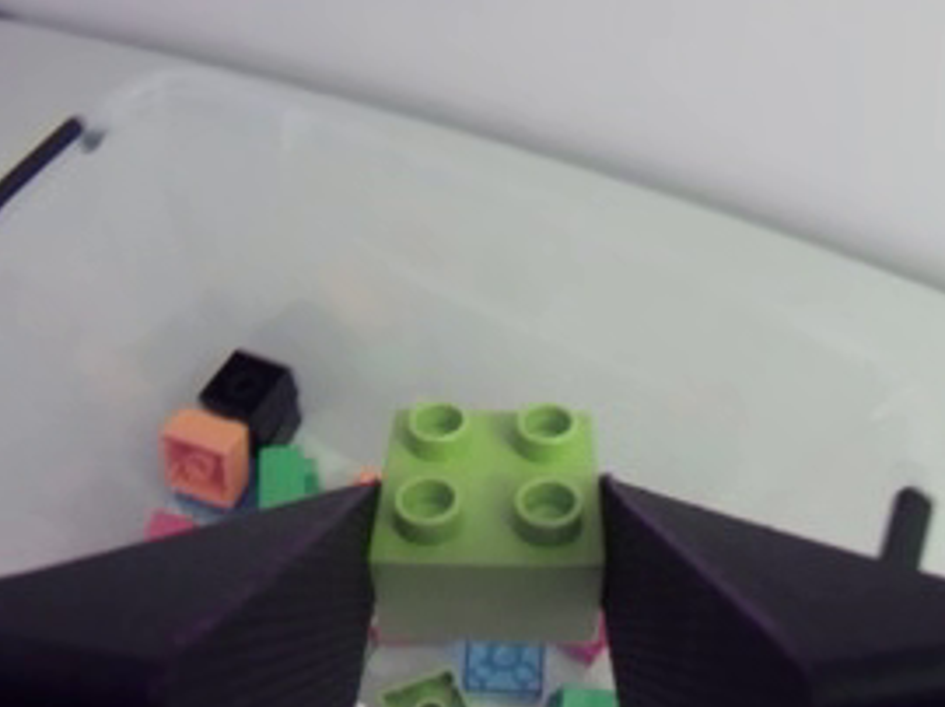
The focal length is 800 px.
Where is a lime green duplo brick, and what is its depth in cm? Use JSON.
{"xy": [484, 481], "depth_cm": 10.8}
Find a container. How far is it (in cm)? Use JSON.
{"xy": [40, 229], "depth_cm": 45.3}
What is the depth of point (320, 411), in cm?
38.0
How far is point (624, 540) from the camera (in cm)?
8.8
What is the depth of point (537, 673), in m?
0.29
